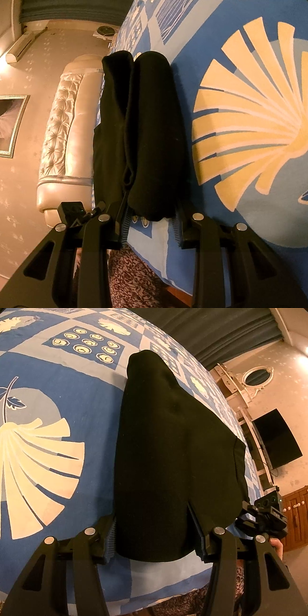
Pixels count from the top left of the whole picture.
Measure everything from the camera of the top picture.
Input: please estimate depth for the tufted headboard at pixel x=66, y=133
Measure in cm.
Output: roughly 119.8 cm
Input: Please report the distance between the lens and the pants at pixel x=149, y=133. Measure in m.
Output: roughly 0.117 m
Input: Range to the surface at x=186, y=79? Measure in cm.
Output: roughly 13.2 cm
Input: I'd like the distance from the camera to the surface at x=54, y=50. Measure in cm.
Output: roughly 150.9 cm
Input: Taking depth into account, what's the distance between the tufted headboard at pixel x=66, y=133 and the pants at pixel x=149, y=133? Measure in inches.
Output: roughly 54.1 in
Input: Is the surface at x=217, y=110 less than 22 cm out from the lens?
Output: yes
